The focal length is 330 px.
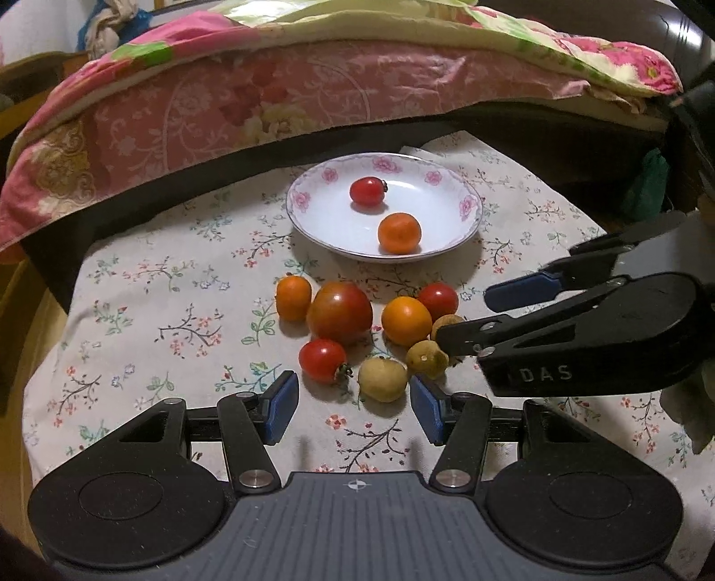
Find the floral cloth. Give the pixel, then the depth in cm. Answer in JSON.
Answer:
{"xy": [170, 322], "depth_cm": 23.8}

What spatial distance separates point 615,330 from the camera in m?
0.08

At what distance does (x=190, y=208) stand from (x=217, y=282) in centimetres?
14.0

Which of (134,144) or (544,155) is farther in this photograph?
(544,155)

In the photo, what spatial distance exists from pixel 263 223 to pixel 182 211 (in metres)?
0.11

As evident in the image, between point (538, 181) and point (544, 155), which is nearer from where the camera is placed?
point (538, 181)

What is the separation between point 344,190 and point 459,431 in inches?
12.16

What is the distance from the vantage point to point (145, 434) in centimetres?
7.5

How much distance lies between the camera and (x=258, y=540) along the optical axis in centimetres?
4.4

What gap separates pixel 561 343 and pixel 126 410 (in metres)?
0.25

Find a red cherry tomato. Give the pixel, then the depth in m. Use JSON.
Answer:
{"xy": [323, 360], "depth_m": 0.195}

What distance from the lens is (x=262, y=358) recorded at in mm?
220

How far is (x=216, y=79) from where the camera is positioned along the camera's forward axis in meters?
0.28

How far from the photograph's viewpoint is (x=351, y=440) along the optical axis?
183 mm

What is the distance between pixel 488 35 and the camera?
35.7cm

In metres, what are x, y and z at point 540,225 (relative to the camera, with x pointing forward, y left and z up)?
(0.320, -0.205, 0.085)

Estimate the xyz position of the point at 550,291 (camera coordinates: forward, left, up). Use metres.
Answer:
(0.162, -0.108, 0.006)

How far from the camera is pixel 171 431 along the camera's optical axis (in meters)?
0.07

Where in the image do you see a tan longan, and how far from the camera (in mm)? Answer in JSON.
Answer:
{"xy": [382, 379], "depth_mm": 189}
